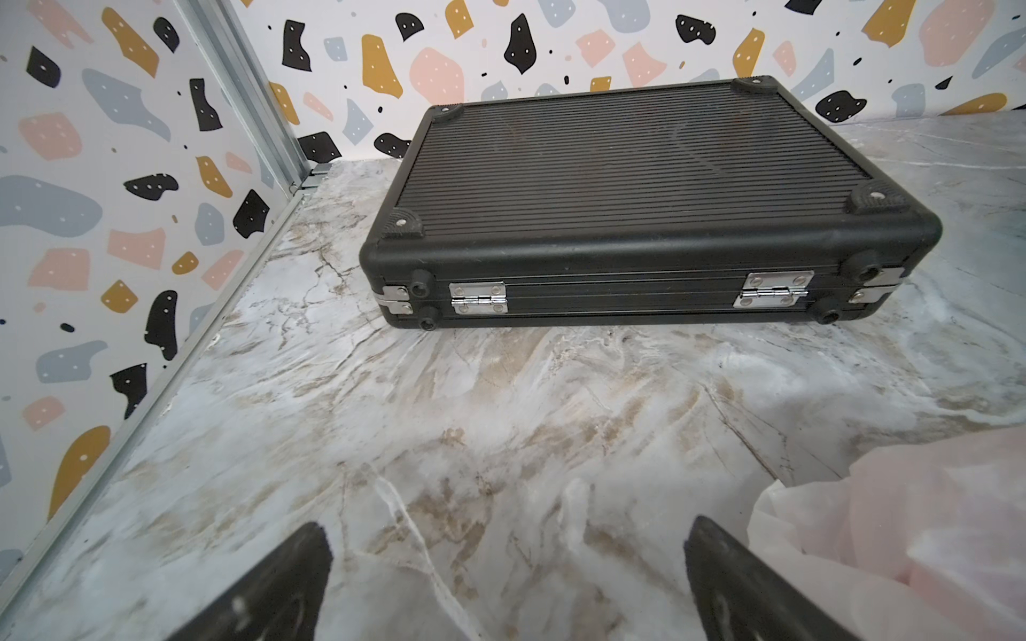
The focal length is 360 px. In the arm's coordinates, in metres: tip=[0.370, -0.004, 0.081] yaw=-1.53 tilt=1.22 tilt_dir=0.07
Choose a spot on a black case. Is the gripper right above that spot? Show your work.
Black case: pixel (682, 203)
Where the gripper would land: (523, 589)
Offset right in the picture ≈ 0.095 m
Offset up in the picture ≈ 0.152 m
Picture right, in the arm's axes = (cos(yaw), sin(yaw)) = (cos(-1.53), sin(-1.53)) = (0.041, -0.999)
Picture up, in the arm's axes = (-sin(yaw), cos(yaw)) = (0.999, 0.041)
Move = offset right × picture right + offset up × picture up = 0.095 × (0.041, -0.999) + 0.152 × (0.999, 0.041) = (0.156, -0.089) m
New position = tip + move = (0.370, -0.004) + (0.156, -0.089) = (0.526, -0.093) m
Length of the move = √(0.156² + (-0.089)²) = 0.180 m
Lined up (within 0.02 m)? 0.180 ≥ 0.02, so no
